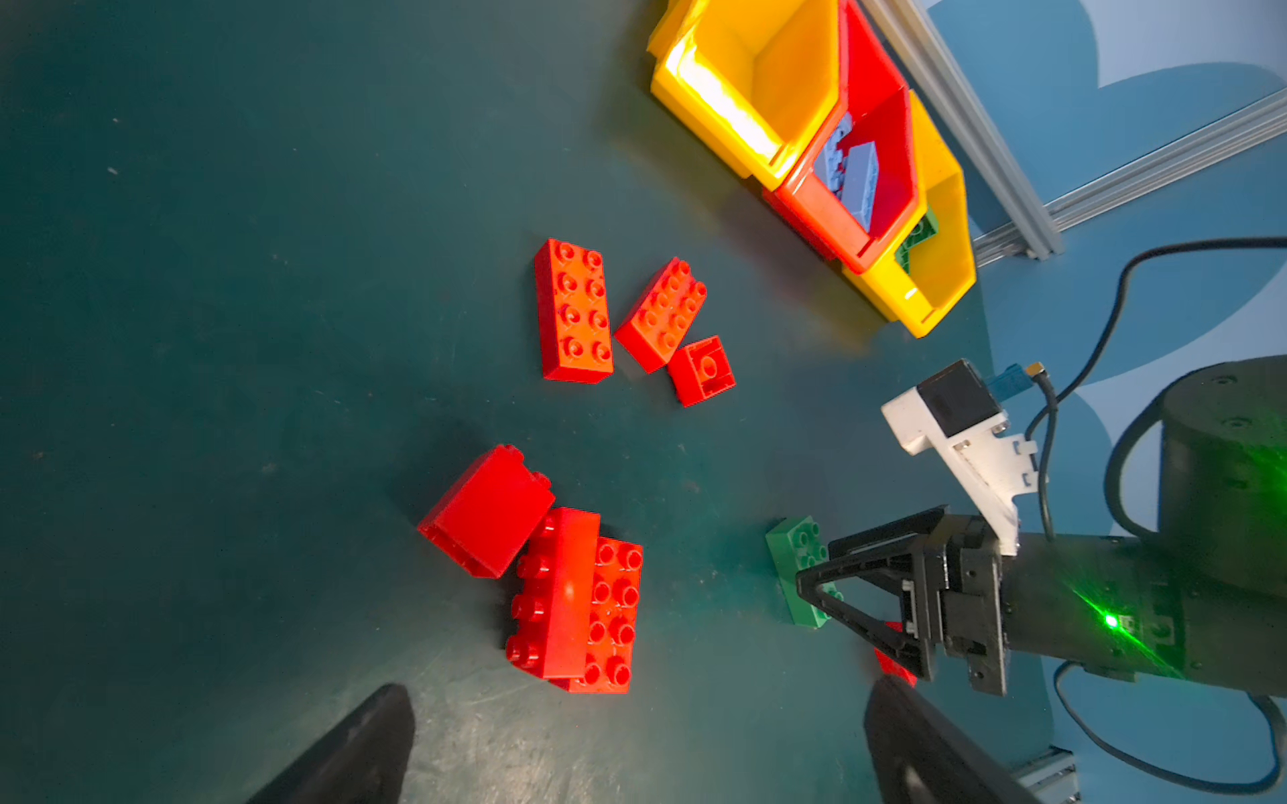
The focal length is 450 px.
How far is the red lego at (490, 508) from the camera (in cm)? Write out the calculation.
Actual size: about 3.4 cm
Edge pixels: (457, 480), (527, 540)
Size in the image = sqrt((527 - 457)^2 + (540 - 480)^2) = 92 px
Depth = focal length * actual size / size in the image = 450 * 3.4 / 92 = 16.6 cm
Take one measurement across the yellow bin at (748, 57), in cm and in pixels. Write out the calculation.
Actual size: about 12.7 cm
Edge pixels: (654, 95), (838, 95)
Size in the image = 838 - 654 = 184 px
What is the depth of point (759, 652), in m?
0.284
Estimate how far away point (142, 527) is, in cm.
13.9
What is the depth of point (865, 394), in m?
0.422
